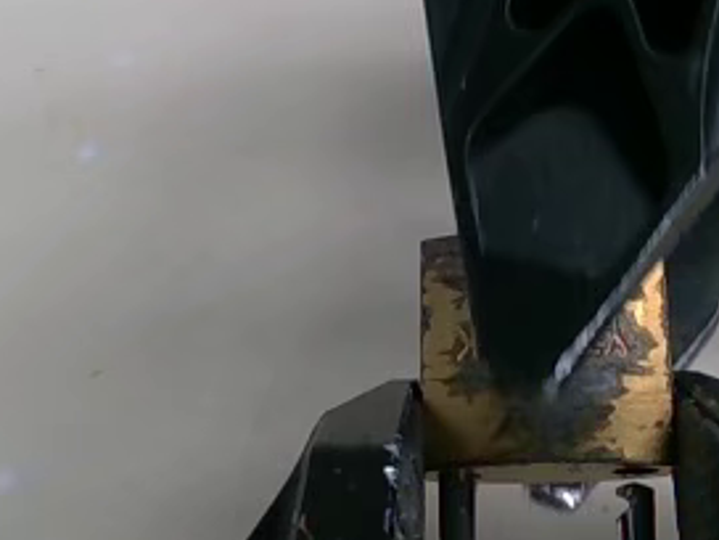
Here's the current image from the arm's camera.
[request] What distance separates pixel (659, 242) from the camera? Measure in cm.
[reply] It's about 7.5 cm away.
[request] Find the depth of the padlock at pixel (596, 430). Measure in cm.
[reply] Estimated at 8.6 cm.
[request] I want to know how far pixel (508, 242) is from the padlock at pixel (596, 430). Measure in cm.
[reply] Straight line: 1.8 cm.
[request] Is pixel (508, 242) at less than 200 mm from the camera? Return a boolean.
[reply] True
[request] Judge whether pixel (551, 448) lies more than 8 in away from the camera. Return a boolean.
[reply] False
